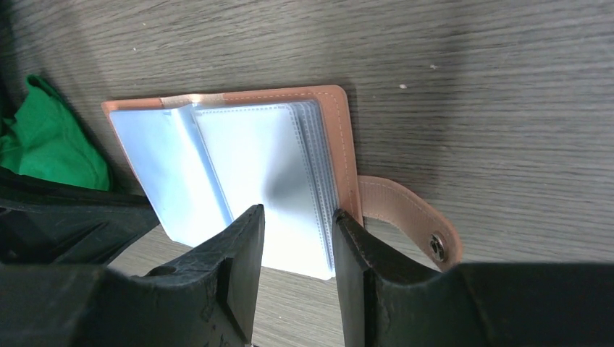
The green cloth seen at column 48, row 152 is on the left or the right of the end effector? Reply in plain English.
Relative to my fingers, the green cloth seen at column 48, row 152 is on my left.
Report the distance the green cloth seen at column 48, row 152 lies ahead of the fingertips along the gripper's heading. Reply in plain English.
In the pointing direction, the distance still to close between the jaws and the green cloth seen at column 48, row 152 is 85 mm.
